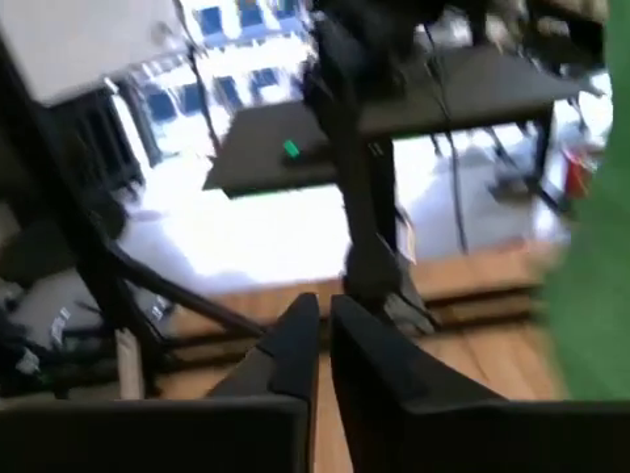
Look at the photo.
Work out which of the spot at pixel (148, 50) and the spot at pixel (534, 260) is closer to the camera. spot at pixel (534, 260)
how far between the spot at pixel (205, 19) and the spot at pixel (148, 50)
Report lengths in m. Just the number. 0.52
Distance of the spot at pixel (496, 241) from the lens in m? Just the number. 2.12
Please determine whether the spot at pixel (427, 216) is closer to the camera than the spot at pixel (421, 78). Yes or no? no
What distance is the spot at pixel (137, 221) from the camera at in m? Just the number. 2.85
Tell me if the spot at pixel (205, 19) is nearer to the camera than 2 m. Yes or no? no
Estimate the true distance between the spot at pixel (496, 241) and the spot at pixel (137, 221). Report lengths in m. Just the number. 2.24
